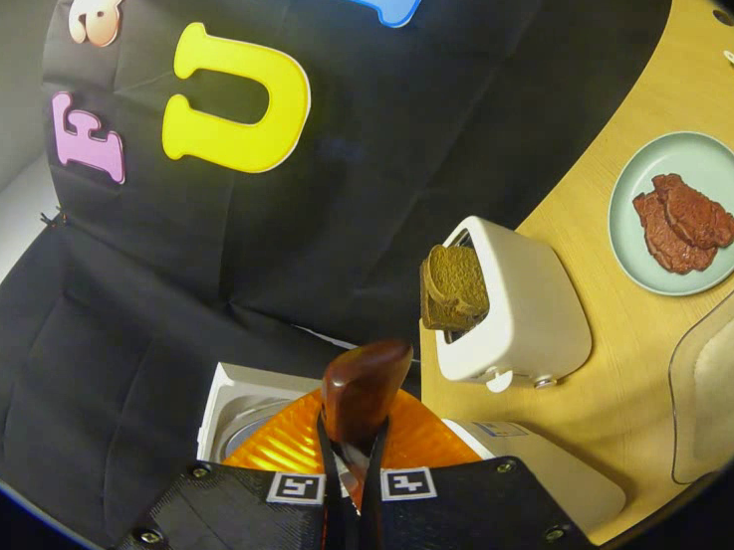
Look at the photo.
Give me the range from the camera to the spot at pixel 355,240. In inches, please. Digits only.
26

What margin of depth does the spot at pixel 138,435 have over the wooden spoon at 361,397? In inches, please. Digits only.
25

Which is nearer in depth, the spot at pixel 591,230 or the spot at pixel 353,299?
spot at pixel 591,230

